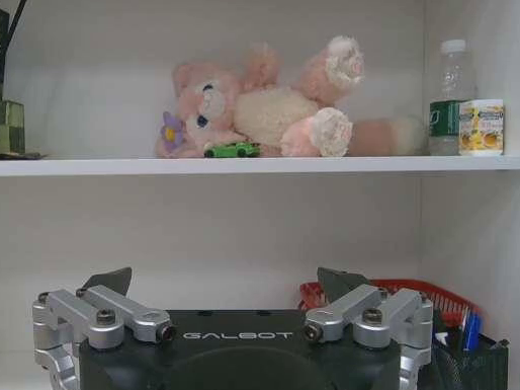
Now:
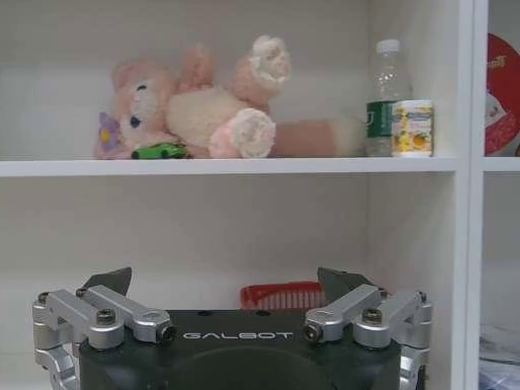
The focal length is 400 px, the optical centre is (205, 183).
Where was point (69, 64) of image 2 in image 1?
[130, 64]
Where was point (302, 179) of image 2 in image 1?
[358, 178]
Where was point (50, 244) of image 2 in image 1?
[110, 242]
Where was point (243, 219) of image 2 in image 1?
[299, 217]
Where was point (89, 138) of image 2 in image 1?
[149, 137]
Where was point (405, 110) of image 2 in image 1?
[476, 110]
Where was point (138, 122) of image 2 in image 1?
[205, 121]
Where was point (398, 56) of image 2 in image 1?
[464, 56]
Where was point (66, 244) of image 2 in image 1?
[126, 242]
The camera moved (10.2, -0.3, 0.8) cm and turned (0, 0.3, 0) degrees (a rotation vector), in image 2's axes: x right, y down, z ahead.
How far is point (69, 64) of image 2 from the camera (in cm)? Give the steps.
Match in image 1: (130, 64)
Lens distortion: small
Without the rotation = (130, 64) rotated by (0, -0.3, 0) degrees = (128, 64)
Disparity in x = 128 - 69 = 59 px
Pixels from centre = 128 - 205 = -77 px
Depth = (focal length * move right - pixels from centre * move ahead) / disparity = (400 * 10.2 - (-77) * 0.8) / 59 = (4080 - (-61.6)) / 59 = 4141.6 / 59 = 70.2 cm
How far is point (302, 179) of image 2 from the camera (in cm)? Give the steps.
Match in image 1: (358, 178)
Lens distortion: small
Without the rotation = (358, 178) rotated by (0, -0.3, 0) degrees = (356, 178)
Disparity in x = 356 - 302 = 54 px
Pixels from centre = 356 - 205 = 151 px
Depth = (focal length * move right - pixels from centre * move ahead) / disparity = (400 * 10.2 - 151 * 0.8) / 54 = (4080 - 120.8) / 54 = 3959.2 / 54 = 73.3 cm
